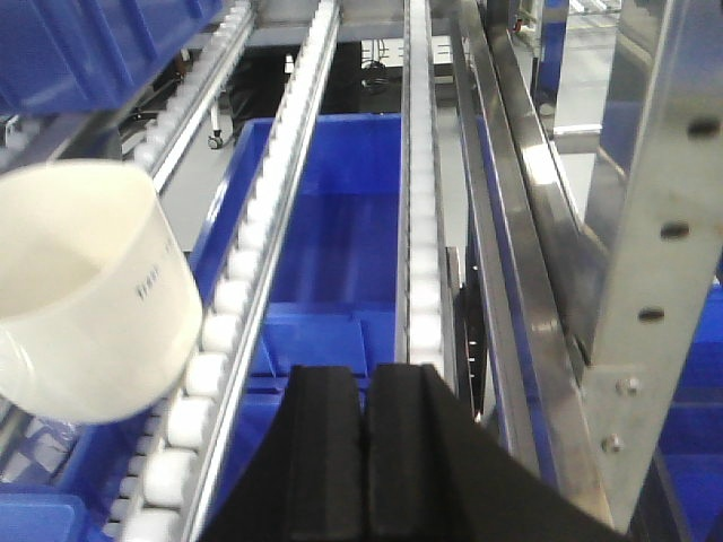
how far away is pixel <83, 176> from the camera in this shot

Around 357 mm.

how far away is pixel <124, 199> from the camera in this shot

Around 360 mm.

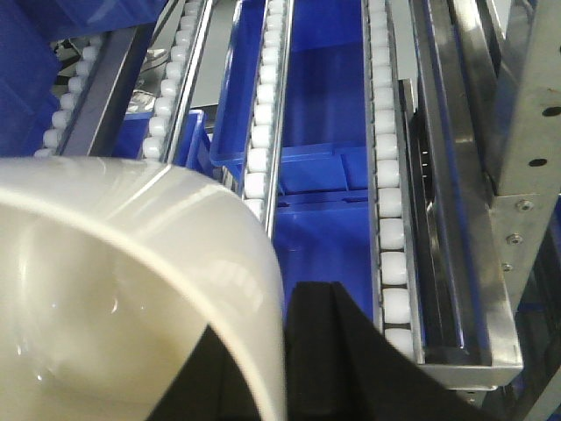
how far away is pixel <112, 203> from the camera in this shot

Around 80 mm.

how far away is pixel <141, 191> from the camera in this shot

Around 91 mm.

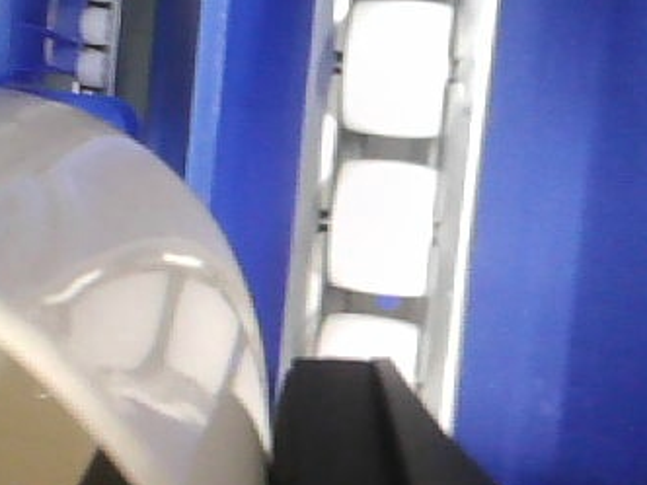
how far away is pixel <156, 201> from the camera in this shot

Around 117 mm.

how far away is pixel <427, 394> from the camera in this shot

Around 224 mm.

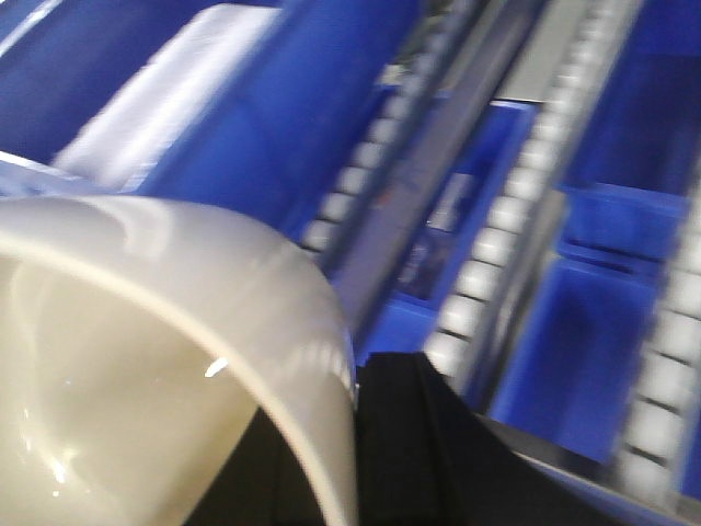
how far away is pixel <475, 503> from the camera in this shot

Around 65 mm.

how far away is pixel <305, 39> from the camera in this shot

Around 507 mm.

